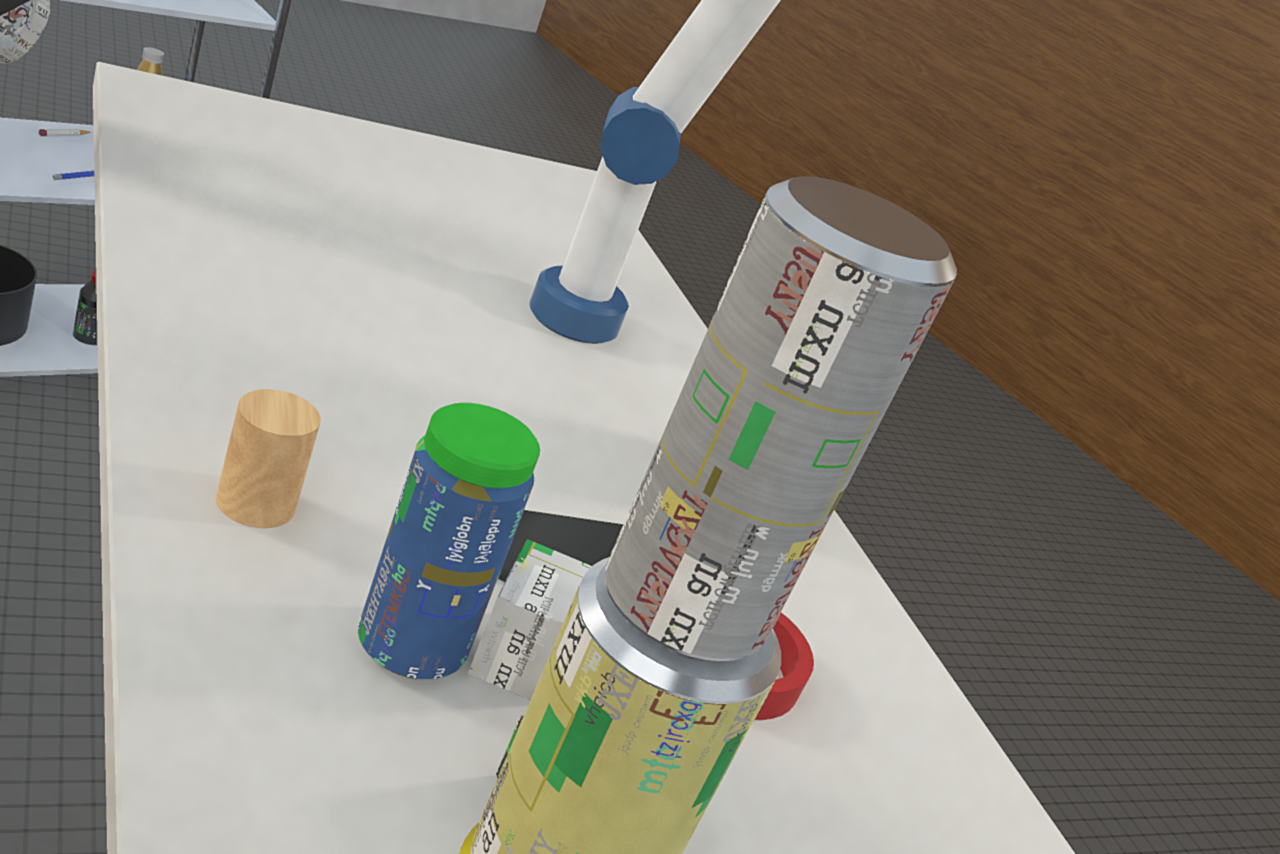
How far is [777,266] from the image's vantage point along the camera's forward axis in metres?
0.33

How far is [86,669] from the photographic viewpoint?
5.132ft

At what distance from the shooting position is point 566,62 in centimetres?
453.6

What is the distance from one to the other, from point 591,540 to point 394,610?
210mm

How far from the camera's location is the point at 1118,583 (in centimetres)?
269.8

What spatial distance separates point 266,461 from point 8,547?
1100 mm

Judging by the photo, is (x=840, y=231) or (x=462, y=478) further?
(x=462, y=478)

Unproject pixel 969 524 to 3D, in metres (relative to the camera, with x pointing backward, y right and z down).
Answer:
(-2.686, 0.668, 0.198)

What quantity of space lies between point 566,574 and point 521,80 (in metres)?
3.63

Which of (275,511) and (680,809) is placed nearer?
(680,809)

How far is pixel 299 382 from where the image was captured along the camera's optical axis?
3.085 ft

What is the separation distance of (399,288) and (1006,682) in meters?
1.50

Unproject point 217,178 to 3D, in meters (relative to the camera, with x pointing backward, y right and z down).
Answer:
(-1.172, -0.374, -0.220)

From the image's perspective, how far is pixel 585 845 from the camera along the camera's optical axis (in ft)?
1.33

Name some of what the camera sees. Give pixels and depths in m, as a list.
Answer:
- box (527, 619): 0.723 m

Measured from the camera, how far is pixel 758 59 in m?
3.94

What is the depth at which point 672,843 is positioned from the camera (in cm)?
41.4

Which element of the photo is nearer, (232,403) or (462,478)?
(462,478)
